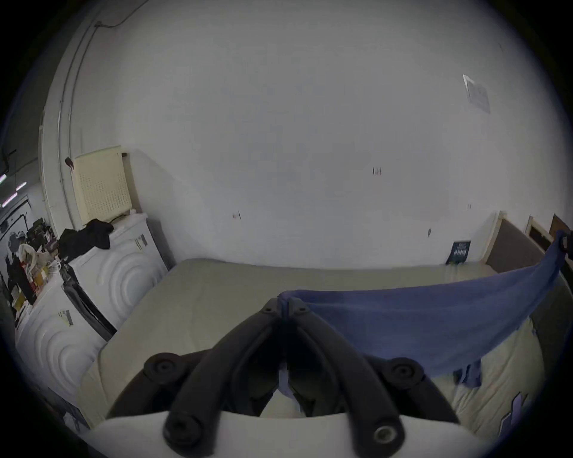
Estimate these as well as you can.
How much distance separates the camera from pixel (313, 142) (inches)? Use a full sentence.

In this image, the depth of pixel (313, 142) is roughly 23.6 inches.

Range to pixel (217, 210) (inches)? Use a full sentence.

The camera is separated from pixel (217, 210) by 32.0 inches.

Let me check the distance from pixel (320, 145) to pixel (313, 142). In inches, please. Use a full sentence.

From pixel (320, 145) to pixel (313, 142) it is 1.1 inches.

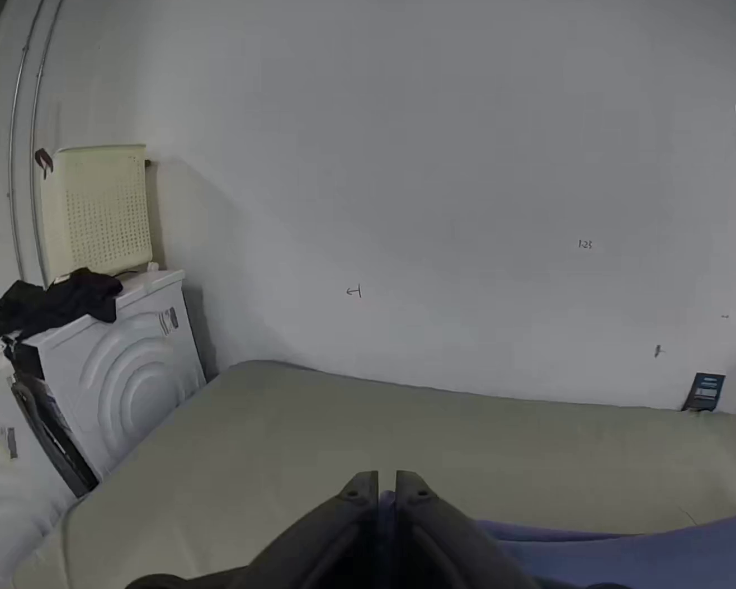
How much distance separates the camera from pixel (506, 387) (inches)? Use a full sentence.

In this image, the depth of pixel (506, 387) is roughly 34.8 inches.

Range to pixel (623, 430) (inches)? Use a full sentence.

The camera is separated from pixel (623, 430) by 24.4 inches.

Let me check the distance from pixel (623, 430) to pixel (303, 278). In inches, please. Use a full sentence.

From pixel (623, 430) to pixel (303, 278) it is 41.5 inches.

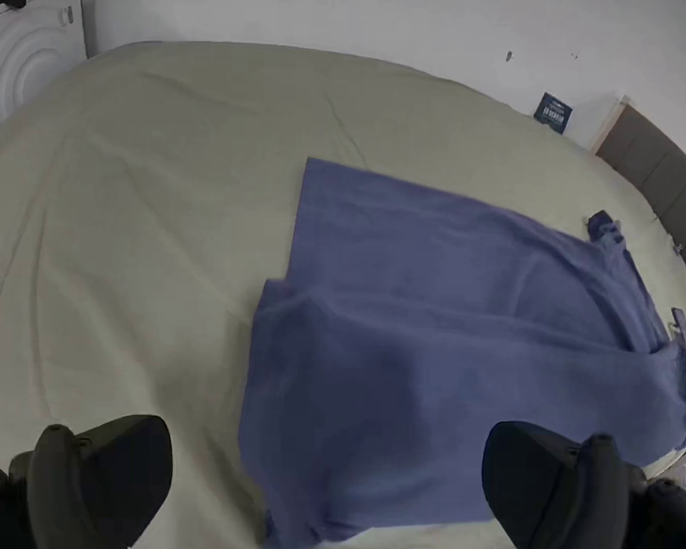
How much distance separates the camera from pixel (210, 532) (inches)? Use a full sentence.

In this image, the depth of pixel (210, 532) is roughly 4.3 inches.

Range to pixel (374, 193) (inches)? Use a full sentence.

The camera is separated from pixel (374, 193) by 11.8 inches.

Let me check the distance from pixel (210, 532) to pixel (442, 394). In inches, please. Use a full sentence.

From pixel (210, 532) to pixel (442, 394) it is 6.8 inches.

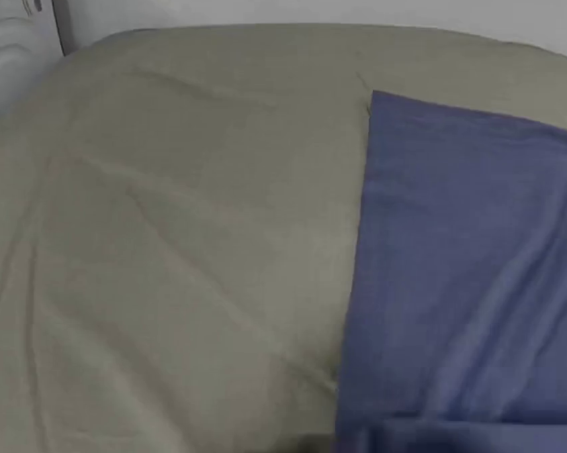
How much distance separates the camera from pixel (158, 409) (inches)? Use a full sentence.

In this image, the depth of pixel (158, 409) is roughly 7.7 inches.

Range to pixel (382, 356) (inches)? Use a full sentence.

The camera is separated from pixel (382, 356) by 8.0 inches.

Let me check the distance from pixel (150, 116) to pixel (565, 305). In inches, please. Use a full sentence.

From pixel (150, 116) to pixel (565, 305) it is 19.9 inches.

